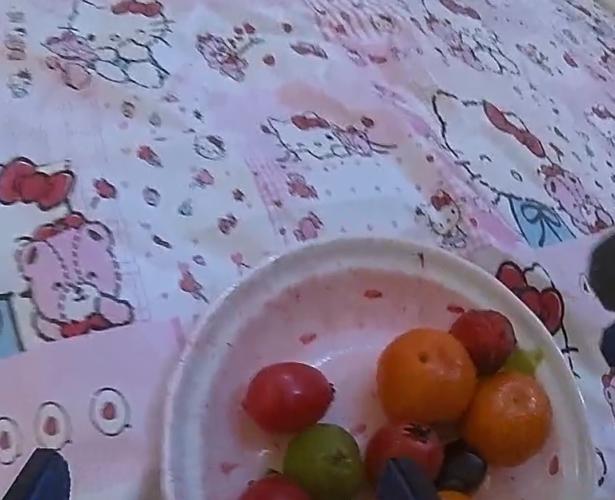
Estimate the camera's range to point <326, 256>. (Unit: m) 0.226
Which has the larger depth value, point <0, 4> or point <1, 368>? point <0, 4>
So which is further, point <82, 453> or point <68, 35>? point <68, 35>
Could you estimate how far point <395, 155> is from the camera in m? 0.297
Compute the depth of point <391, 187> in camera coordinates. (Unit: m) 0.277
